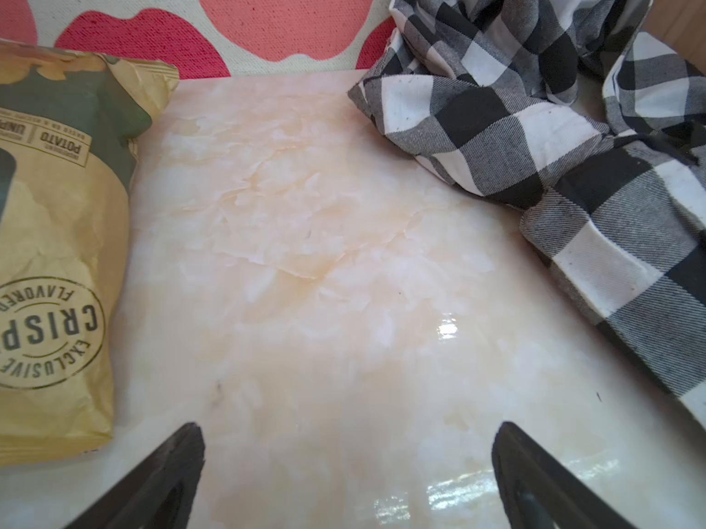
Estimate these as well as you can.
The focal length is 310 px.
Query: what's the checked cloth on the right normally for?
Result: It looks like clothing or similar fabric, so it's probably for wearing.
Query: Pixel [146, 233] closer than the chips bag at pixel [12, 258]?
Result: No.
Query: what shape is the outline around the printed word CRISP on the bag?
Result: It's a circle.
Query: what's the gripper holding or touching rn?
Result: nothing, fingers are empty
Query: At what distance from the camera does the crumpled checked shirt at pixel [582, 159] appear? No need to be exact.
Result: 18 centimeters.
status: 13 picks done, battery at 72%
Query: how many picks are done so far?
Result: 13 picks are done.
